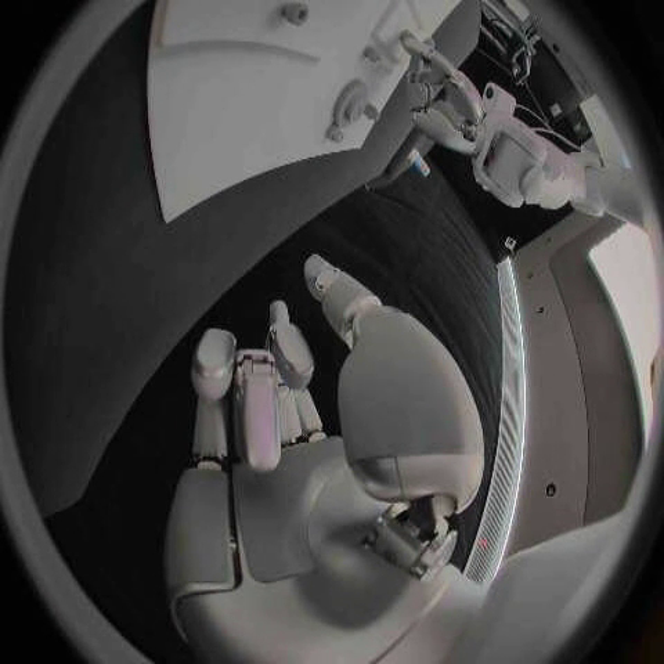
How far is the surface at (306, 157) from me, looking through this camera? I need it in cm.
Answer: 21.9 centimeters
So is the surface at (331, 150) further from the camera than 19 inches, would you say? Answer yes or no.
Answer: no
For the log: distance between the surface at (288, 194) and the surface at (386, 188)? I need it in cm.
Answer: 126.8 centimeters
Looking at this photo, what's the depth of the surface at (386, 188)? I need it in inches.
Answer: 47.5 inches
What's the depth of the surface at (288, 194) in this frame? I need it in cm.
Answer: 26.7 centimeters
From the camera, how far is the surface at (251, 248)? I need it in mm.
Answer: 283 millimeters
